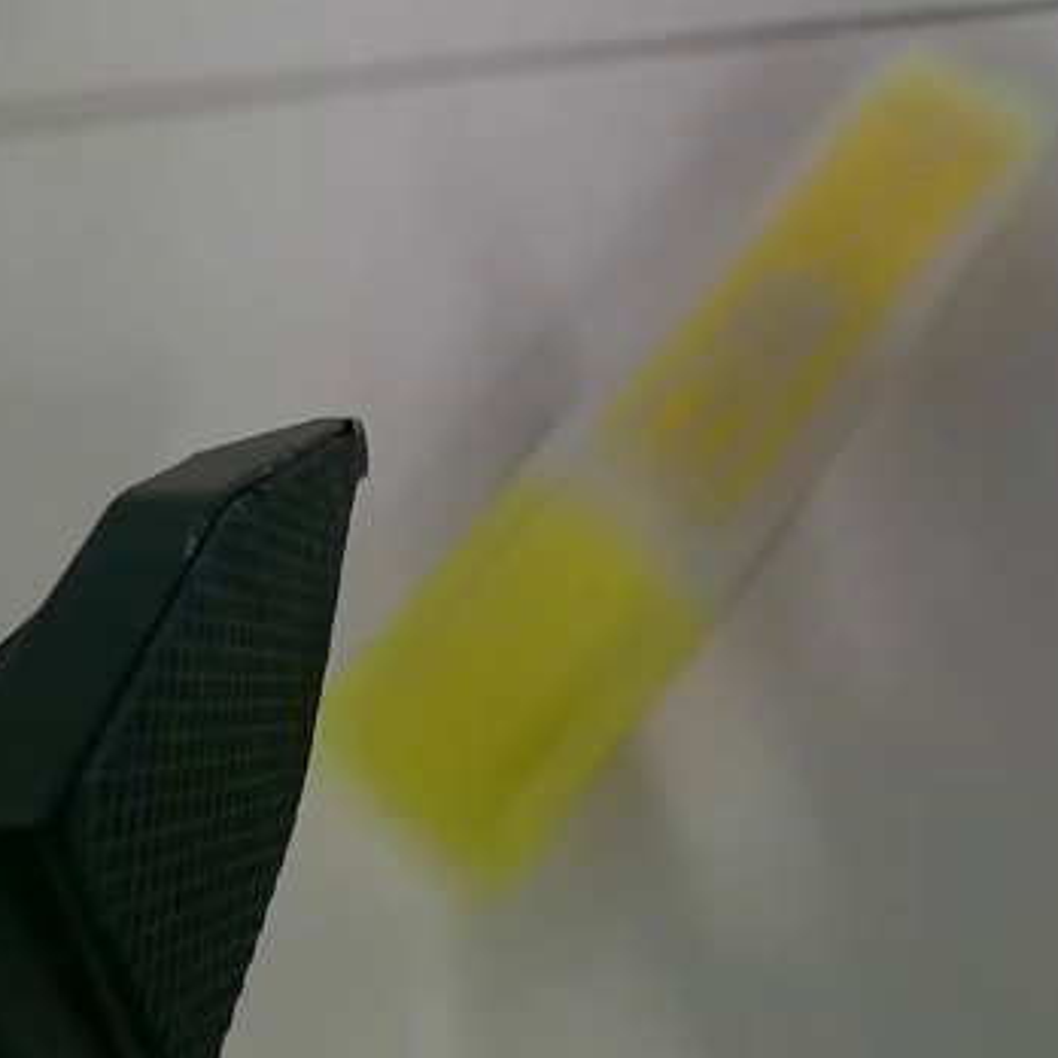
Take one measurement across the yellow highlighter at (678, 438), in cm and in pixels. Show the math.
Physical size ≈ 2.6 cm
Opposite edges: (613, 386), (782, 521)
Apparent size = √((782 − 613)² + (521 − 386)²) = 216 px
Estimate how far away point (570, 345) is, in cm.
14.9
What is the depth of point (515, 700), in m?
0.12
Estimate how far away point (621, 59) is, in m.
0.17
